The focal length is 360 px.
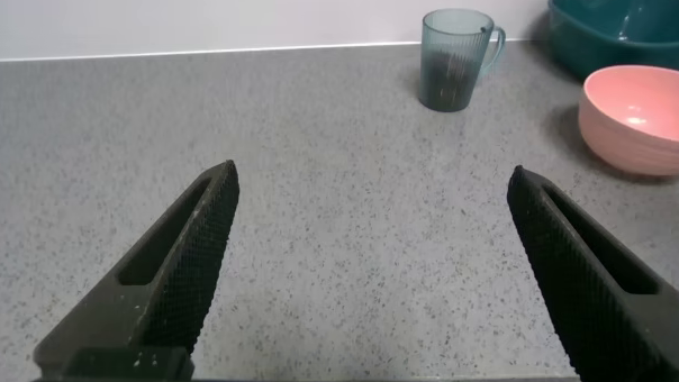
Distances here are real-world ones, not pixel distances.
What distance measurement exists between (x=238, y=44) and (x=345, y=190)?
407 millimetres

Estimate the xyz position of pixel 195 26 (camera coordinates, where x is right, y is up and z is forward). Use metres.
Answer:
(-0.248, 0.283, 0.619)

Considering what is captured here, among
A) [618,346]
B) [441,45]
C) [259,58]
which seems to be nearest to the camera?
[618,346]

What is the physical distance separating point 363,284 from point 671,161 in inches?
12.32

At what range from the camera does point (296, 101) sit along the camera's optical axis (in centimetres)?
52.1

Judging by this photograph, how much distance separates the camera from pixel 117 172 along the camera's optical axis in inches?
16.61

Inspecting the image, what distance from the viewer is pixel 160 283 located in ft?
0.243

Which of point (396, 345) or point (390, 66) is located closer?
point (396, 345)

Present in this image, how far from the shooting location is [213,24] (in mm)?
617

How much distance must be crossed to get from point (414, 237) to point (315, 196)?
0.368 ft

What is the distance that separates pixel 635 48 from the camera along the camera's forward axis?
0.438 metres

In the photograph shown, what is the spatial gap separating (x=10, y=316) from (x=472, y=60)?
0.516 meters

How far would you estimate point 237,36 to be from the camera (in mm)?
632

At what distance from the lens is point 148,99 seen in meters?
0.539

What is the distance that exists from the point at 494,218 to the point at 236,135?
1.055 ft

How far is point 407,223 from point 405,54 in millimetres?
376

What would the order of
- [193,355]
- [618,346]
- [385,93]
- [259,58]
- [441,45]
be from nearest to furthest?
[618,346], [193,355], [441,45], [385,93], [259,58]

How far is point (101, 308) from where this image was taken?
69 millimetres

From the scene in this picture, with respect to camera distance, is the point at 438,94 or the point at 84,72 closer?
the point at 438,94

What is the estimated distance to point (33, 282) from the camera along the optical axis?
0.319m

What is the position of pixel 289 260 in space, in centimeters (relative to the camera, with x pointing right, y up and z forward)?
(-4.5, -6.2, 32.7)

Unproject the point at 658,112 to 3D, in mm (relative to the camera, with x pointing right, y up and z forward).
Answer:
(366, 90, 412)

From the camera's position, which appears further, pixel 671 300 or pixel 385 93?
pixel 385 93
